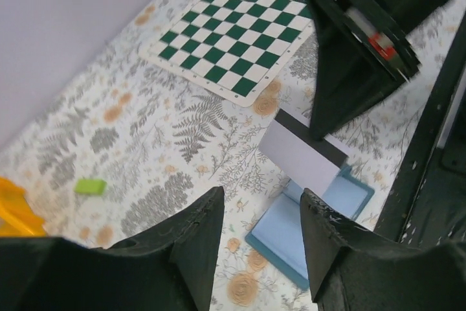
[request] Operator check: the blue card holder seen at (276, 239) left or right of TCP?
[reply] Right.
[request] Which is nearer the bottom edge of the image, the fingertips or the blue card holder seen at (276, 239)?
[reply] The blue card holder seen at (276, 239).
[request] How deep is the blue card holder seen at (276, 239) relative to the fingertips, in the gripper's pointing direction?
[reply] 7.0 centimetres.
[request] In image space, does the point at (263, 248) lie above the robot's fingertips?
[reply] No.
